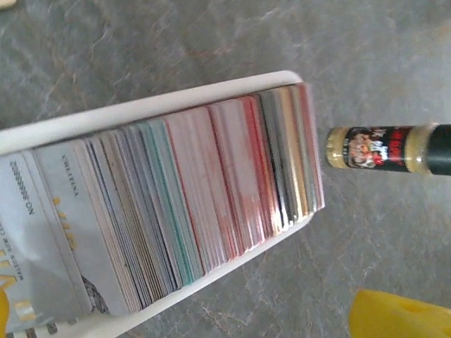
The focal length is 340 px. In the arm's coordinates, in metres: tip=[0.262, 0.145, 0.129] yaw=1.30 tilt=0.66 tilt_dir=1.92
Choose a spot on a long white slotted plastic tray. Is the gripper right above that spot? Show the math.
Long white slotted plastic tray: at (92, 333)
Where the gripper would land: (104, 250)
Offset right in the picture ≈ -0.005 m
Offset up in the picture ≈ -0.040 m
Picture right, in the arm's axes = (cos(yaw), sin(yaw)) = (cos(1.30), sin(1.30)) = (0.267, 0.964)
Picture up, in the arm's axes = (-sin(yaw), cos(yaw)) = (-0.964, 0.267)
Move = offset right * picture right + offset up * picture up = -0.005 * (0.267, 0.964) + (-0.040) * (-0.964, 0.267) = (0.037, -0.015) m
Goal = tip + move = (0.262, 0.145) + (0.037, -0.015) = (0.299, 0.130) m
Distance to move = sqrt(0.037^2 + (-0.015)^2) = 0.040 m
Lined up (within 0.02 m)? 0.040 >= 0.02, so no
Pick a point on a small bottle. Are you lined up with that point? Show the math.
Small bottle: at (416, 149)
Where the gripper would land: (104, 250)
Offset right in the picture ≈ 0.228 m
Offset up in the picture ≈ 0.043 m
Picture right, in the arm's axes = (cos(yaw), sin(yaw)) = (cos(1.30), sin(1.30)) = (0.267, 0.964)
Picture up, in the arm's axes = (-sin(yaw), cos(yaw)) = (-0.964, 0.267)
Move = offset right * picture right + offset up * picture up = 0.228 * (0.267, 0.964) + 0.043 * (-0.964, 0.267) = (0.019, 0.231) m
Goal = tip + move = (0.262, 0.145) + (0.019, 0.231) = (0.281, 0.376) m
Distance to move = sqrt(0.019^2 + 0.231^2) = 0.232 m
Lined up (within 0.02 m)? 0.232 >= 0.02, so no
